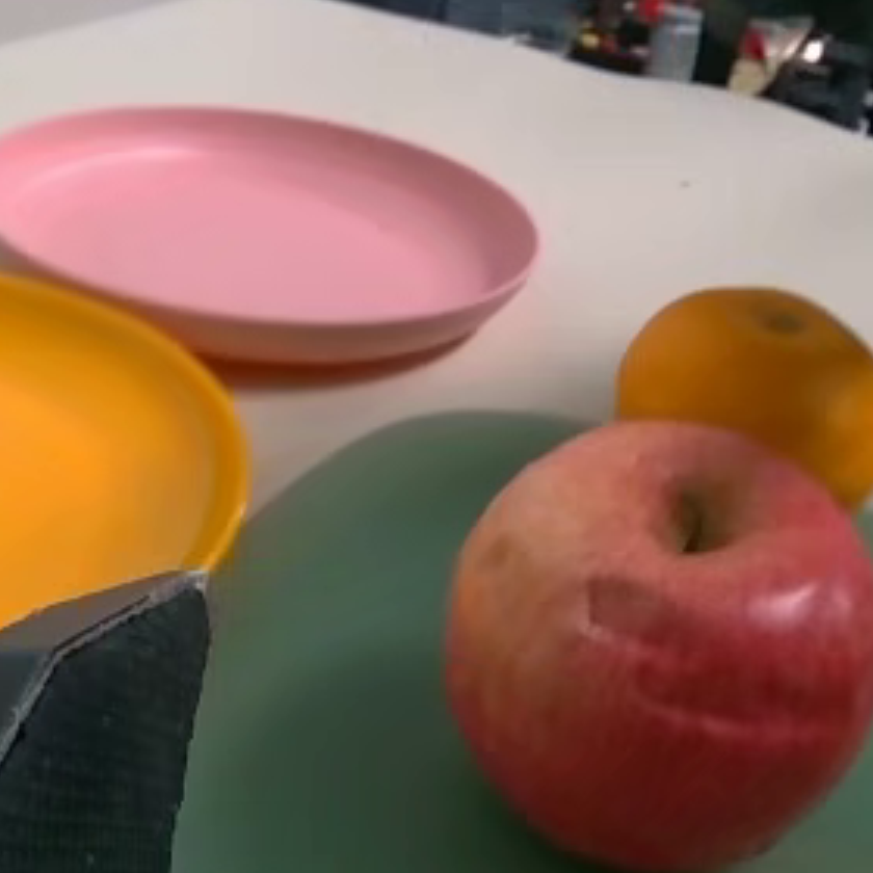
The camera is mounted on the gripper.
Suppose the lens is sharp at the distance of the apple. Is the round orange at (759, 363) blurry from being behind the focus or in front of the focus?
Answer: Behind the focus.
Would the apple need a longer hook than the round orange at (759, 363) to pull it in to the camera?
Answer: No.
